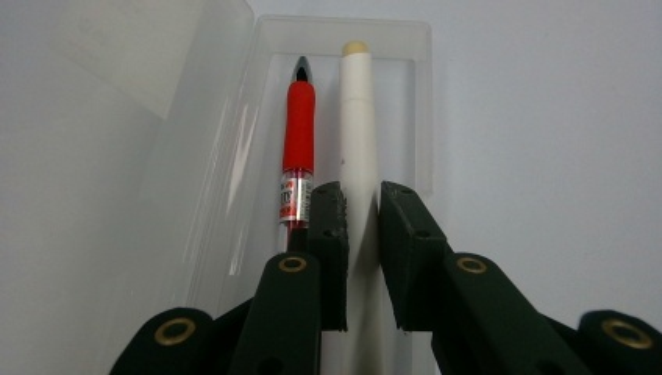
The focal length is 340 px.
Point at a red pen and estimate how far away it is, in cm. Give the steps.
Position in the image: (300, 138)
Edges: (285, 152), (313, 154)
Size in the image = sqrt((313 - 285)**2 + (154 - 152)**2) = 28 px
Physical size ~ 1.0 cm
Depth = focal length * physical size / size in the image = 340 * 1.0 / 28 = 12.1 cm
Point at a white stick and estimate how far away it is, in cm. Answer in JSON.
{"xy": [361, 355], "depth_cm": 8.2}
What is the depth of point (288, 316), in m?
0.056
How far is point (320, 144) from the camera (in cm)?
13.8
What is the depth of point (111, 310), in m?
0.117
